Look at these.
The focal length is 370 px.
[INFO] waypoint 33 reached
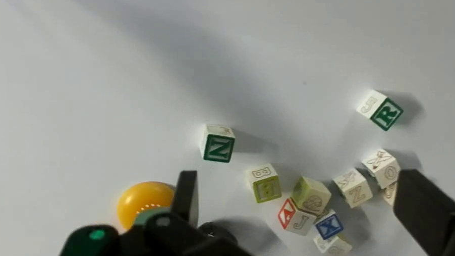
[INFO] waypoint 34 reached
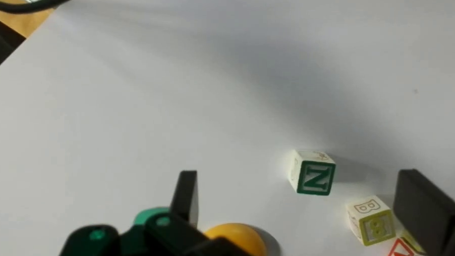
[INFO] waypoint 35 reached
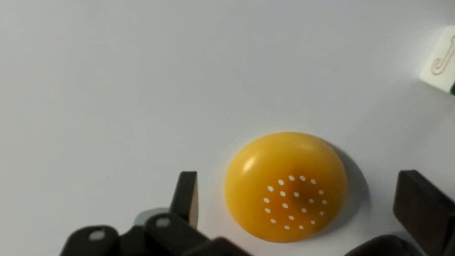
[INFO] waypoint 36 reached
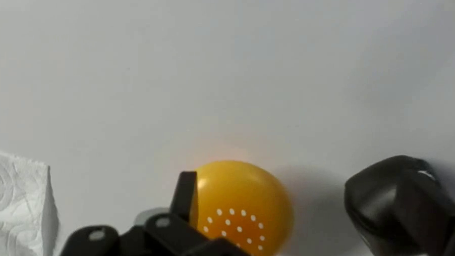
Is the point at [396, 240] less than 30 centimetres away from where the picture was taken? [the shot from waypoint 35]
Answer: yes
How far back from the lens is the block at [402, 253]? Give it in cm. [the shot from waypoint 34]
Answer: The camera is 34.6 centimetres from the block at [402, 253].
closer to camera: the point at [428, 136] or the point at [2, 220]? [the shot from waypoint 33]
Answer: The point at [2, 220] is in front.
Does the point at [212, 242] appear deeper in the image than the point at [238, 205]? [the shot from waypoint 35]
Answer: no
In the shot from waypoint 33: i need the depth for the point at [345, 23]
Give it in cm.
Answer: 38.5 centimetres, roughly.
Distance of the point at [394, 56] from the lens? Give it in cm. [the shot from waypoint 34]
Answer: Roughly 31.3 centimetres from the viewpoint.
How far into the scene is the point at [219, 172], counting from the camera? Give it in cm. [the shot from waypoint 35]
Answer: Depth: 21.7 centimetres.
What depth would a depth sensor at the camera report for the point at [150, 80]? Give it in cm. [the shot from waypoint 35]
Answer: 19.8 centimetres.
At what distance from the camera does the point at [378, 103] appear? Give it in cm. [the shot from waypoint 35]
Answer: 20.2 centimetres, roughly.
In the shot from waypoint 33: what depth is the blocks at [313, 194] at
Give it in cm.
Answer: Maybe 42.5 centimetres.
